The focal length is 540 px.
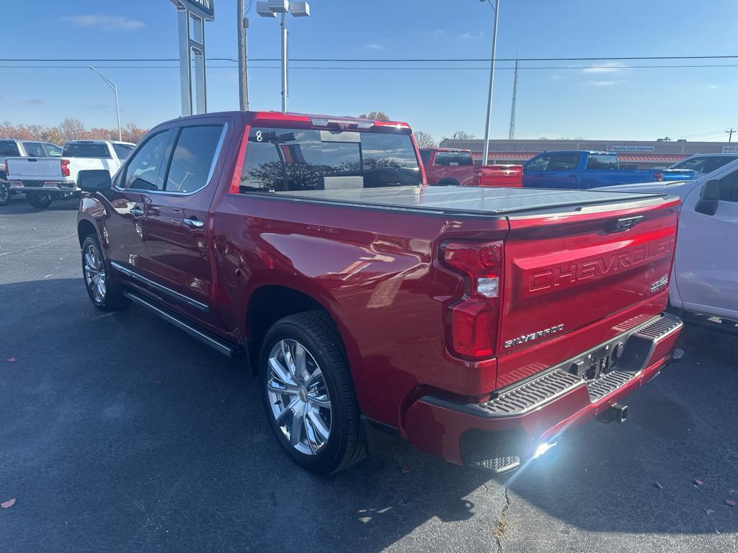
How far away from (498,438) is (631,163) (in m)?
44.4

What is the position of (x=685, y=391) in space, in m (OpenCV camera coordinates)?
(2.50, 0.91, 4.26)

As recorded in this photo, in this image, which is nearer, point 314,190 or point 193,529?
point 193,529

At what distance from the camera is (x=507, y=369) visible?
2.27m

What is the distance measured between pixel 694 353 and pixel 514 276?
12.7 feet

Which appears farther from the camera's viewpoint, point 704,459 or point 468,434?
point 704,459

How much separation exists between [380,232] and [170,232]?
7.58 feet

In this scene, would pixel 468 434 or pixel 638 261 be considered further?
pixel 638 261

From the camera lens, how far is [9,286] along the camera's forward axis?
7.20 m

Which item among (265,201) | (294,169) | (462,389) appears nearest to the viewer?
(462,389)

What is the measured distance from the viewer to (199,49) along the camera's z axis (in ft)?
50.7

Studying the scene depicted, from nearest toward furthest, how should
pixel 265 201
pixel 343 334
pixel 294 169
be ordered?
pixel 343 334
pixel 265 201
pixel 294 169

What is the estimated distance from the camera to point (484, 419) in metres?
2.14

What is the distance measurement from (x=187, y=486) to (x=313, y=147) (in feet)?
8.29

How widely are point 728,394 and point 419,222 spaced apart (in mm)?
3440

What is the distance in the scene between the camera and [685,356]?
494 cm

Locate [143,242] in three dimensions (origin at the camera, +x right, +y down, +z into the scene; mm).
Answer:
(-1915, -291, 4586)

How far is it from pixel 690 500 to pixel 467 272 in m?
2.02

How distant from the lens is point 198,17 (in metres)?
15.4

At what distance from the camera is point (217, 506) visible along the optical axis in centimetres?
284

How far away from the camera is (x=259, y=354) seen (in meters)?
3.57

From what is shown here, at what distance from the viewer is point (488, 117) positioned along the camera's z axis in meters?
28.1

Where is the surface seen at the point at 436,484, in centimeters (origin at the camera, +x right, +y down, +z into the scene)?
(38, 118, 306)
